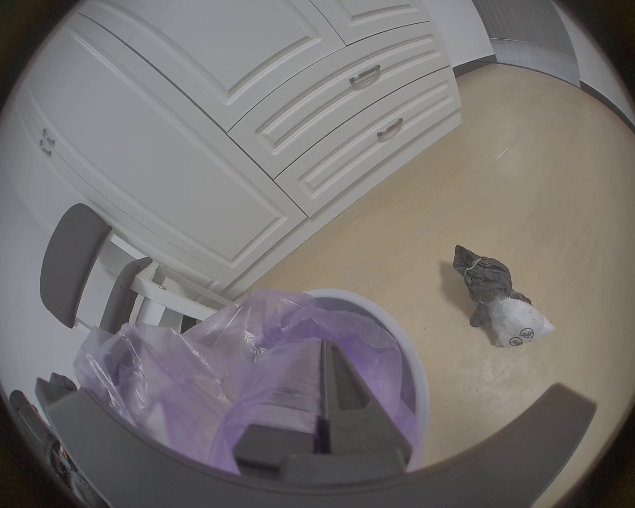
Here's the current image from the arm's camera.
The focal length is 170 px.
Prompt: How far does the camera sit from point [428, 371]?
Response: 25.2 centimeters

Prompt: whats closer to the camera point [381, 195] or point [365, 288]
Response: Point [365, 288]

Prompt: Please estimate how far point [364, 185] lies from point [162, 290].
Response: 64.0 centimeters

Prompt: What's the depth of point [364, 185] in this frame?
Response: 58.2 centimeters

Prompt: Distance from camera to point [198, 281]: does it exceed 100 centimeters? Write 1 for yes and 0 for no.
Response: 0

Prompt: If you stretched a string from point [198, 281] straight to point [365, 288], how long would it be?
Response: 64.7 centimeters

Prompt: If I'm looking through this camera, how far away is point [162, 290]?
Response: 22.4 centimeters

